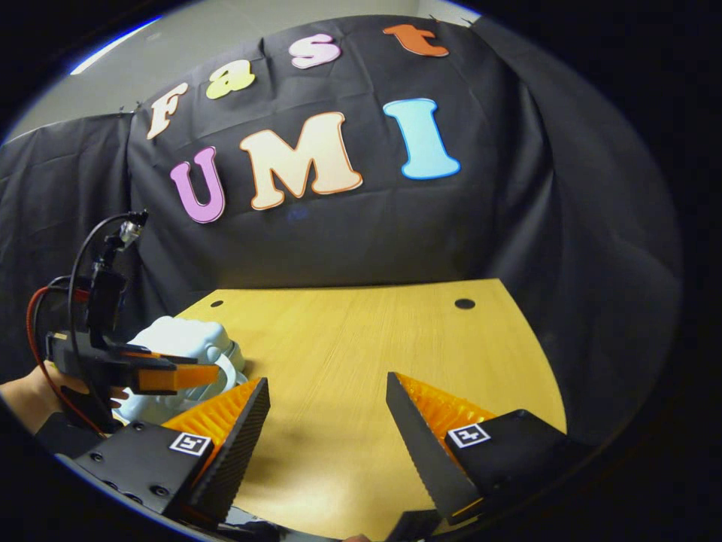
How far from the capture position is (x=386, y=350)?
49.1cm

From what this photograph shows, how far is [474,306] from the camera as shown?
23.72 inches

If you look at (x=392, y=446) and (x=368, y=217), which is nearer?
(x=392, y=446)

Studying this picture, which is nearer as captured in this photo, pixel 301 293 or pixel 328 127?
pixel 328 127

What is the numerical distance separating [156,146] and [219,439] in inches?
49.13

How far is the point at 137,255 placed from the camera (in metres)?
0.81

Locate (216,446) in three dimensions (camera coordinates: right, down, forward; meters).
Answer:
(-0.053, 0.079, 0.057)

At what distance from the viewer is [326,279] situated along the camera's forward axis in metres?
0.81

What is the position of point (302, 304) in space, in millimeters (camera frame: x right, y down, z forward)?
(-177, 117, 719)

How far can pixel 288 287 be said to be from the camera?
2.733 ft

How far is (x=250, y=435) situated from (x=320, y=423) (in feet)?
0.98

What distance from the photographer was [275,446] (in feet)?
0.88

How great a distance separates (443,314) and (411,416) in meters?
0.53

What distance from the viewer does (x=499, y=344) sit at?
0.45 meters

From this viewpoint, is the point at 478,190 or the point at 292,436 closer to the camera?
the point at 292,436

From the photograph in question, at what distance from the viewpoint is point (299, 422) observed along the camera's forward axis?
1.050 ft

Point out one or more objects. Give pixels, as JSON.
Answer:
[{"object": "suitcase", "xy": [182, 342]}]

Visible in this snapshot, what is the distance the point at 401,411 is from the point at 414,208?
66.1 centimetres
